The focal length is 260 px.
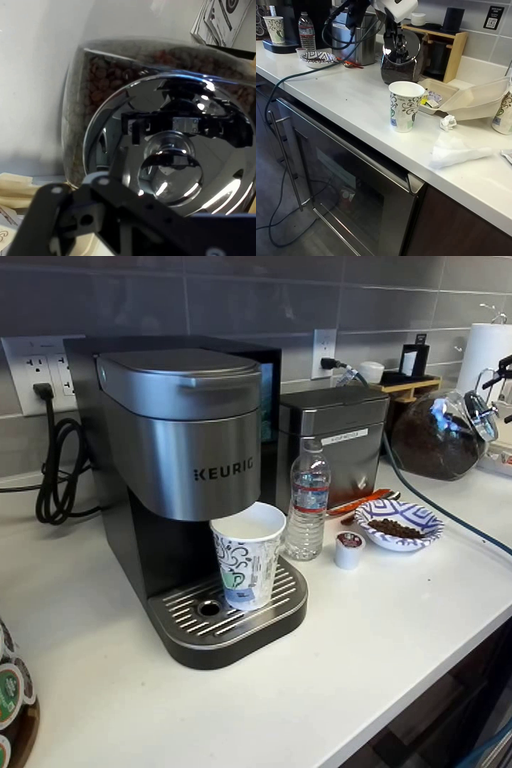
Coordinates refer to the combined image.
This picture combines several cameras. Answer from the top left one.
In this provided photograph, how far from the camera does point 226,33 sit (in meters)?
0.472

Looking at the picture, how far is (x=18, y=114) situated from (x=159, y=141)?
5.88 inches

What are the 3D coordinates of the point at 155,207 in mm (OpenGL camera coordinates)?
(10, -28, -90)

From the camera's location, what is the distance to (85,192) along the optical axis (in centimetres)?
11.6

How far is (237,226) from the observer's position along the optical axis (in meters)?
0.088

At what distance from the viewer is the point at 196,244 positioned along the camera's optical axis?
0.070 m

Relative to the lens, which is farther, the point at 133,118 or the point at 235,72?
the point at 235,72

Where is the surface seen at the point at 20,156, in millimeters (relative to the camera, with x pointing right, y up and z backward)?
(-110, -30, -279)

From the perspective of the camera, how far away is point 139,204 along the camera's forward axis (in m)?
0.092

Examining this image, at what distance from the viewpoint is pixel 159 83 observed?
0.186 meters

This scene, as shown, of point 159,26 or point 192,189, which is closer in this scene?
point 192,189

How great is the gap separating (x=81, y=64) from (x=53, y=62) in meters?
0.065

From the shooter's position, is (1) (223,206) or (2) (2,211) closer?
(1) (223,206)

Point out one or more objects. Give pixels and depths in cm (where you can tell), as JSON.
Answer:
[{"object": "silver lid", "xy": [165, 121], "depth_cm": 18.9}, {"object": "glass container", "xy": [105, 76]}]

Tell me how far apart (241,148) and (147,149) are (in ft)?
0.234

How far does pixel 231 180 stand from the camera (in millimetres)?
197

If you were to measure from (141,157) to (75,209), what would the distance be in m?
0.088

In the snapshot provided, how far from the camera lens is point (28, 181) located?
25.7 centimetres
